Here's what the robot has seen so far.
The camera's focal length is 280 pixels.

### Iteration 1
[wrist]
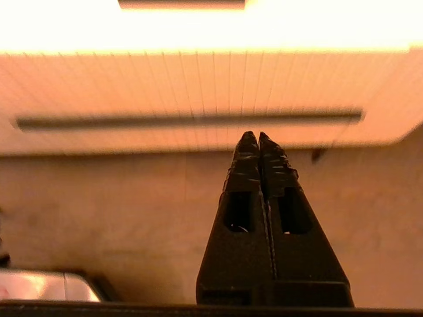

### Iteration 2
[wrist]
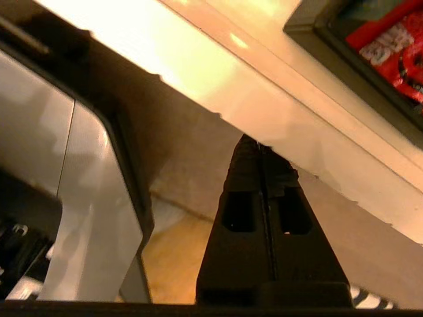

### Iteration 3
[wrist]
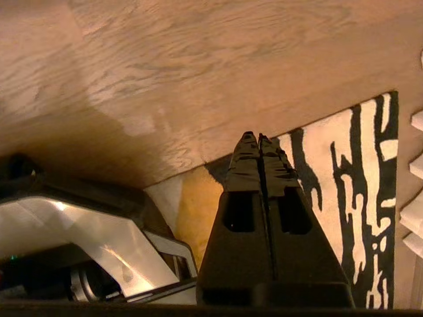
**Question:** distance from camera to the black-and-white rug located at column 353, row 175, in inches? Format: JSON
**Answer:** {"value_in": 33}

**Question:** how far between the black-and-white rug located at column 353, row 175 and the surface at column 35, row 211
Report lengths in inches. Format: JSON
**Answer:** {"value_in": 32}

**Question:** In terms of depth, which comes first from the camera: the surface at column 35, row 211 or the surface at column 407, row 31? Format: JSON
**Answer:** {"value": "surface at column 35, row 211"}

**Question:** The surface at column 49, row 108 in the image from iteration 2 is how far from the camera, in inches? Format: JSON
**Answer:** {"value_in": 9}

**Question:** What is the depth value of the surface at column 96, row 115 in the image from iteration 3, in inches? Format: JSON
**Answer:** {"value_in": 25}

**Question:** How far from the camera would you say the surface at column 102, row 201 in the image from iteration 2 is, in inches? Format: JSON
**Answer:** {"value_in": 11}

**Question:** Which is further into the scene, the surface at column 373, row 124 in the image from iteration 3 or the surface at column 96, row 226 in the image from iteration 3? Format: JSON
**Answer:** {"value": "surface at column 373, row 124 in the image from iteration 3"}

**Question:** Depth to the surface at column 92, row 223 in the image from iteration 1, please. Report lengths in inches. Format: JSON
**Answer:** {"value_in": 29}

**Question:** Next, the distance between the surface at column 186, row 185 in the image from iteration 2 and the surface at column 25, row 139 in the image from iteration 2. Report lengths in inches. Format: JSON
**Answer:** {"value_in": 13}

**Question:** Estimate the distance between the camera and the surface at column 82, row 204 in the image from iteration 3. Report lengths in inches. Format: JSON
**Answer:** {"value_in": 17}

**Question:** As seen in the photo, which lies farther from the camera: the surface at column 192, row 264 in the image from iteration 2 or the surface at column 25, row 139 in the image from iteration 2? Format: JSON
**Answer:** {"value": "surface at column 192, row 264 in the image from iteration 2"}

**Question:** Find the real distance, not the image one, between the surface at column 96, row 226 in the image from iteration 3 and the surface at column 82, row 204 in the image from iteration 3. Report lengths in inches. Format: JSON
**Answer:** {"value_in": 2}

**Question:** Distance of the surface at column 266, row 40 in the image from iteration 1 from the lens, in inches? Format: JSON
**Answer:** {"value_in": 13}

